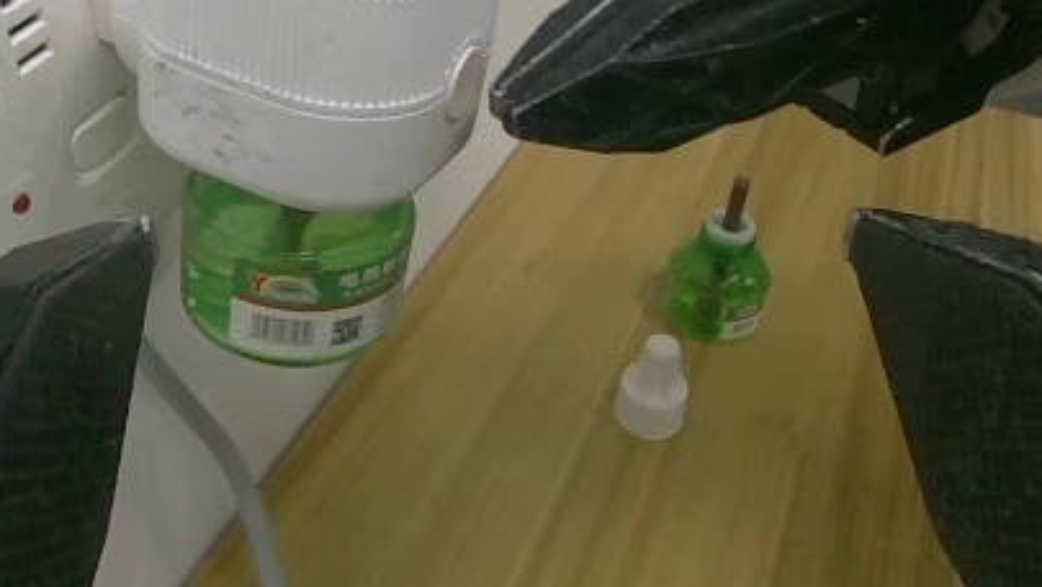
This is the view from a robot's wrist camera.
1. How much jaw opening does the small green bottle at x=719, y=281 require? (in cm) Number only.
3.9
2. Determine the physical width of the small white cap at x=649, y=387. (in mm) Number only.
24
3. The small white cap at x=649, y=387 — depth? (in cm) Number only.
37.1
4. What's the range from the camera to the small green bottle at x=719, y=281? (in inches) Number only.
16.1
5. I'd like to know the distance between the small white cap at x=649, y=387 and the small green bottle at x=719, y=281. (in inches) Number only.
2.5
